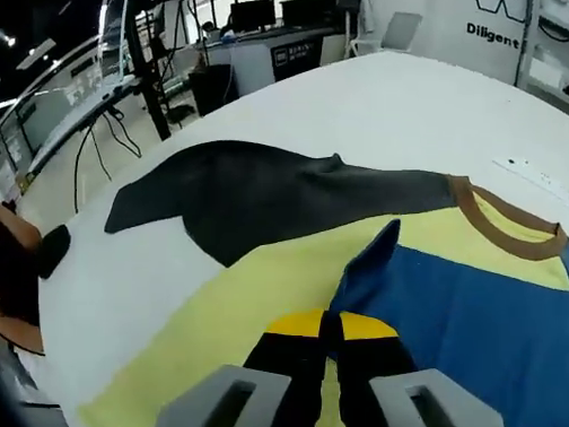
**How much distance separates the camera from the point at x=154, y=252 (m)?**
0.204 meters

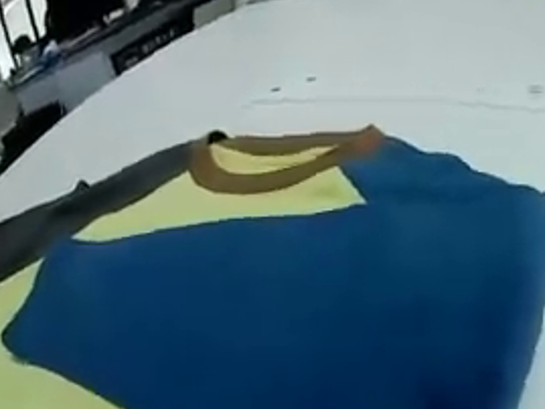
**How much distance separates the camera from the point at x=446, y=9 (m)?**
0.546 meters

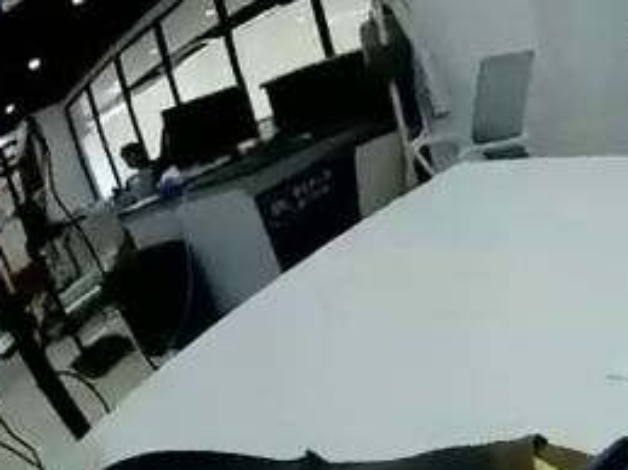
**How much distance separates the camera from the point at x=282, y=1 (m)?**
3.710 meters

